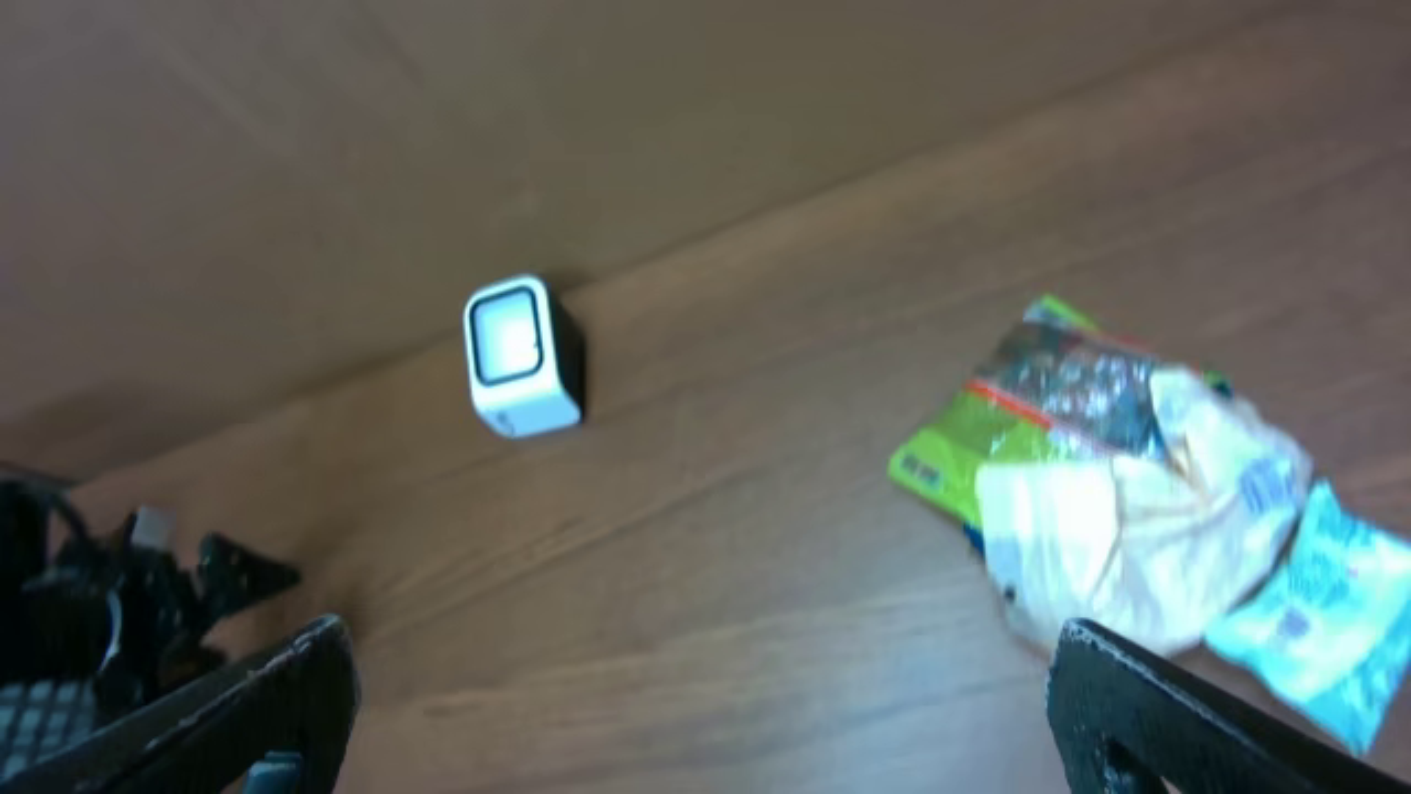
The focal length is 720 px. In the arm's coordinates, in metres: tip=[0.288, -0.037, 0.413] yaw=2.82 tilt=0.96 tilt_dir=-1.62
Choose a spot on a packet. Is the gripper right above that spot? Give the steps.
Packet: at (1319, 631)
Spot straight below the gripper: (937, 743)
Offset right in the picture ≈ 0.201 m
Offset up in the picture ≈ 0.051 m
Picture right, in the arm's axes = (cos(yaw), sin(yaw)) = (cos(2.82), sin(2.82)) = (-0.949, 0.316)
Picture up, in the arm's axes = (-sin(yaw), cos(yaw)) = (-0.316, -0.949)
Move = offset right × picture right + offset up × picture up = 0.201 × (-0.949, 0.316) + 0.051 × (-0.316, -0.949) = (-0.207, 0.015) m
Target = tip + move = (0.288, -0.037) + (-0.207, 0.015) = (0.081, -0.022) m
Distance to move = √((-0.207)² + 0.015²) = 0.208 m
Lined up (within 0.02 m)? 0.208 ≥ 0.02, so no
